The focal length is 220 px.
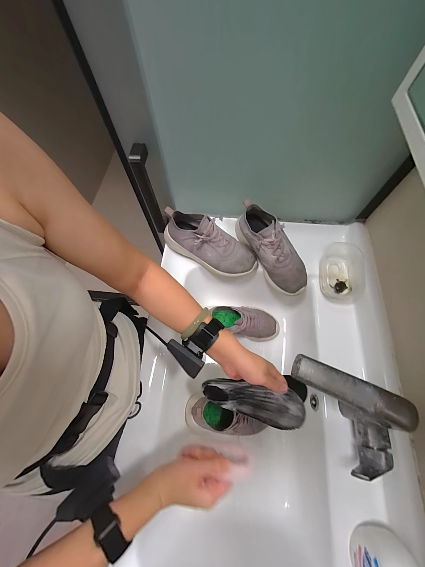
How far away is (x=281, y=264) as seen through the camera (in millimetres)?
490

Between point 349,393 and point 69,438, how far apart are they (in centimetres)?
36.4

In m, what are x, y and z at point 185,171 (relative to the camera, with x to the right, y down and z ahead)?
(-0.070, -0.296, 0.582)

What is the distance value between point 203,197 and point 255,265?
1.005 feet

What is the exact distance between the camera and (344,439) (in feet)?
1.322

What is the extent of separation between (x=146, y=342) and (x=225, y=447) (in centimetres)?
23.8

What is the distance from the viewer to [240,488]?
1.535 ft

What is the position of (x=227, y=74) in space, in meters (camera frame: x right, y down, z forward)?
(0.016, -0.225, 0.238)

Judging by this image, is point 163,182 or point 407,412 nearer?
point 407,412

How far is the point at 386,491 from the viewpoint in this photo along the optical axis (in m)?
0.362

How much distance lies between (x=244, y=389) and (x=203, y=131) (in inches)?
19.20

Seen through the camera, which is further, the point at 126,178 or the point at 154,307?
the point at 126,178

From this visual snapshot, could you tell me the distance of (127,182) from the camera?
0.543 meters

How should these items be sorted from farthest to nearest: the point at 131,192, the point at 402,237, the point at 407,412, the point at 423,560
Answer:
the point at 131,192 > the point at 402,237 > the point at 423,560 > the point at 407,412

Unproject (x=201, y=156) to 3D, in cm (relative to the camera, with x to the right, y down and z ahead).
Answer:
(-2.6, -29.4, 51.2)

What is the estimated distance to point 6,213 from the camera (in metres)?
0.167

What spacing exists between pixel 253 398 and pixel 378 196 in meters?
0.497

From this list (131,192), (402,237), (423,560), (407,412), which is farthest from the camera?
(131,192)

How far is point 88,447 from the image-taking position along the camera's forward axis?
12.37 inches

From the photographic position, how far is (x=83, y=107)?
0.393 m

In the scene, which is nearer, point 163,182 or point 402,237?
point 402,237

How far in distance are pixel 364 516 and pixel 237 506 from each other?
8.84 inches

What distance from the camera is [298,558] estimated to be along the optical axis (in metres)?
0.373
